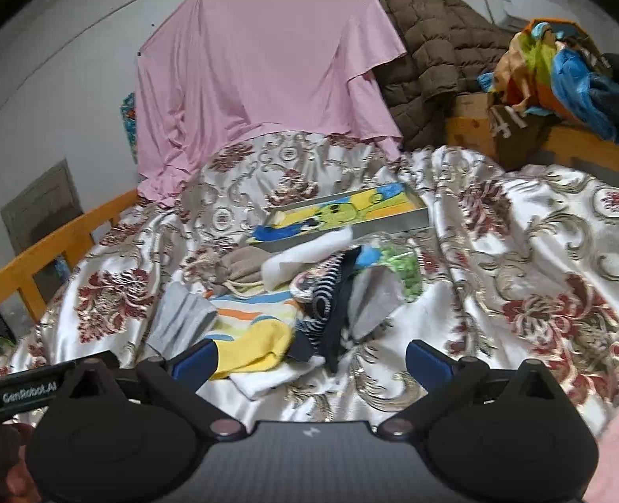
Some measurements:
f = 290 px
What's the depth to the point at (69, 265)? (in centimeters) 56.9
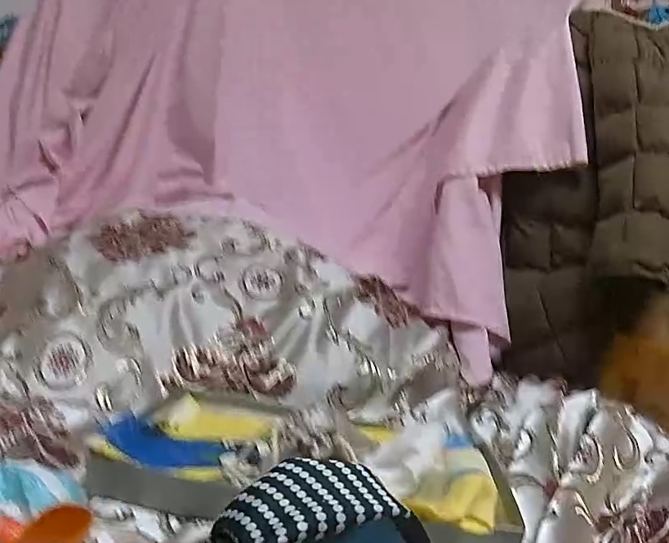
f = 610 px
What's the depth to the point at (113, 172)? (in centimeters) 117.1
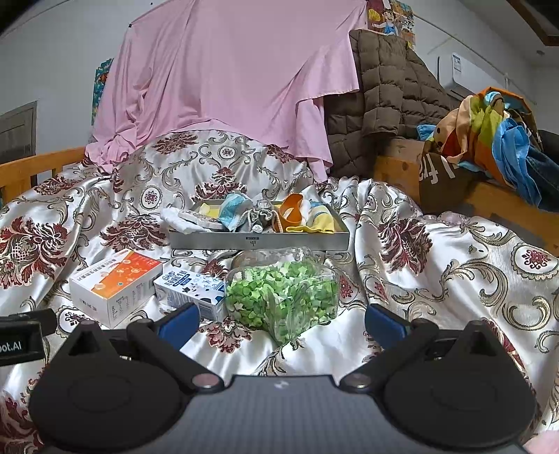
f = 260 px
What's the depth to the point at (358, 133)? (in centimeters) 83.3
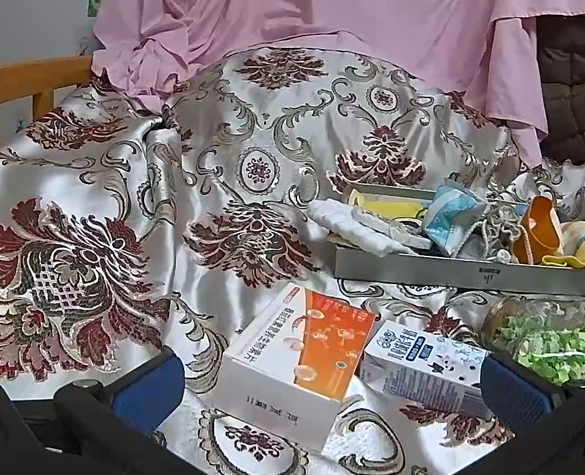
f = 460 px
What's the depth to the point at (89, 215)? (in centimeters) 36.3
